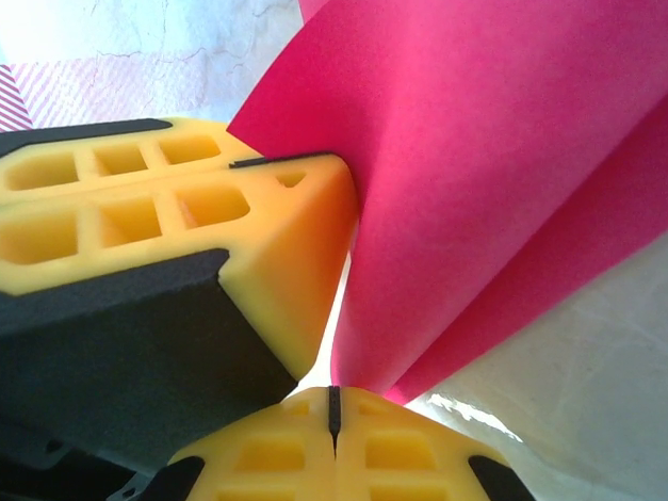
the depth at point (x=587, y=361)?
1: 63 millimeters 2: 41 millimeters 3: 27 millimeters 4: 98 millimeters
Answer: 1
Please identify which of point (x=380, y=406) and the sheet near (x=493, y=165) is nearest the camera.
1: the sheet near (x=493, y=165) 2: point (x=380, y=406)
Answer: 1
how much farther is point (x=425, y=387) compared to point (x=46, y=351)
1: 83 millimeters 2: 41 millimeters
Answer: 2
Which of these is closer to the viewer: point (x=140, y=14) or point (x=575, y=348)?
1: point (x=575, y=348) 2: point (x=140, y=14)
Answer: 1
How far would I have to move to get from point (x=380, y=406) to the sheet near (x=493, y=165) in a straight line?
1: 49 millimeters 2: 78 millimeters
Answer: 1
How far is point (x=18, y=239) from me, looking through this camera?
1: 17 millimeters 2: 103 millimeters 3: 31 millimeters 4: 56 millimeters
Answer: 4
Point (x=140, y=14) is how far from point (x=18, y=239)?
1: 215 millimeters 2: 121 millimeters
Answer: 2
